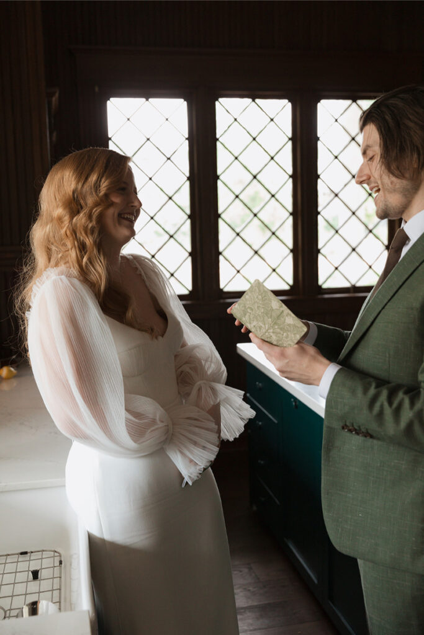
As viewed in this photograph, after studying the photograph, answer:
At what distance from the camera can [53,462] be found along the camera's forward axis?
170 cm

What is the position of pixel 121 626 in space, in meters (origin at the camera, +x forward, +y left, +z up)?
(1.44, 0.23, -0.79)

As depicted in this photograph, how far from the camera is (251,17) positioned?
3.88 m

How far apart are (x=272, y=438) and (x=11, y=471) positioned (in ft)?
5.07

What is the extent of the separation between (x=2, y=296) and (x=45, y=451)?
1551mm

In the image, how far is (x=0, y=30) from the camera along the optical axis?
2.91 meters

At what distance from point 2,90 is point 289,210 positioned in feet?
7.03

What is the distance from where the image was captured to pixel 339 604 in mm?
2176

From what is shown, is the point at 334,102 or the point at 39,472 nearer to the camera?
the point at 39,472

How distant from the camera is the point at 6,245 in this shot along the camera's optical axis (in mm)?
3068

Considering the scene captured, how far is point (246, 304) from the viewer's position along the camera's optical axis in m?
1.48

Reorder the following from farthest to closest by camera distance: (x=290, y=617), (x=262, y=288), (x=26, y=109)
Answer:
(x=26, y=109), (x=290, y=617), (x=262, y=288)

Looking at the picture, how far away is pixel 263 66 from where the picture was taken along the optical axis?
394 cm

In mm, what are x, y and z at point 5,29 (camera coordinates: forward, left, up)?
(2914, 1068, 1490)

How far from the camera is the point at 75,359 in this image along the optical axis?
4.41ft

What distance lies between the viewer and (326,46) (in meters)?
4.02

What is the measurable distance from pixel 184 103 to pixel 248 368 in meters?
1.97

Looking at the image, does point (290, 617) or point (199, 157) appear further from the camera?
point (199, 157)

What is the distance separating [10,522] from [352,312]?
3.27m

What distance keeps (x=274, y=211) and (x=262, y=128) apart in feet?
1.98

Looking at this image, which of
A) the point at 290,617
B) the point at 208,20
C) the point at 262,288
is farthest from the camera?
the point at 208,20

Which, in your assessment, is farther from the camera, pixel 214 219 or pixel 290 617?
pixel 214 219

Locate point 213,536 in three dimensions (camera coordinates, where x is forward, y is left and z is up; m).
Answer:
(1.58, 0.00, -0.61)
